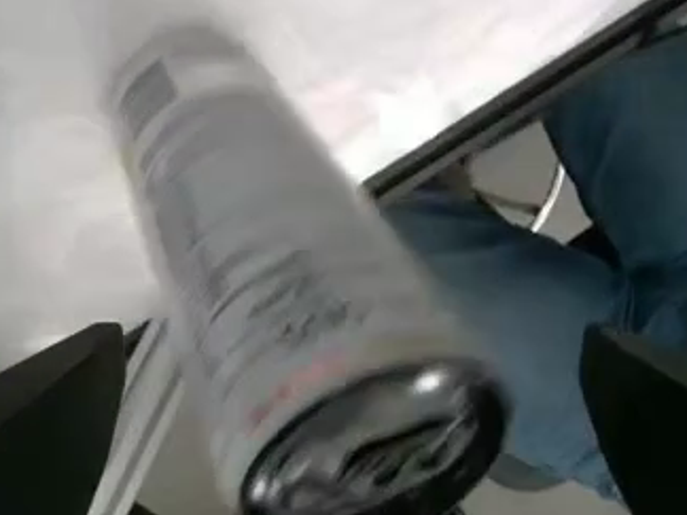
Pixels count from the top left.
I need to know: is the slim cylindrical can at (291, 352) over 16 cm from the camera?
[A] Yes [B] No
[B]
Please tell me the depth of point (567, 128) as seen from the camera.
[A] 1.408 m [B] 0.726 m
[B]
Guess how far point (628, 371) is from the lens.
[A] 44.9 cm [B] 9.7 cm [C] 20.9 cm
[B]
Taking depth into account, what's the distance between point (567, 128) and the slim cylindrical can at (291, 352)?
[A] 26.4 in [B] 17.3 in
[A]
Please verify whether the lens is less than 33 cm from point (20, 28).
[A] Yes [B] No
[A]
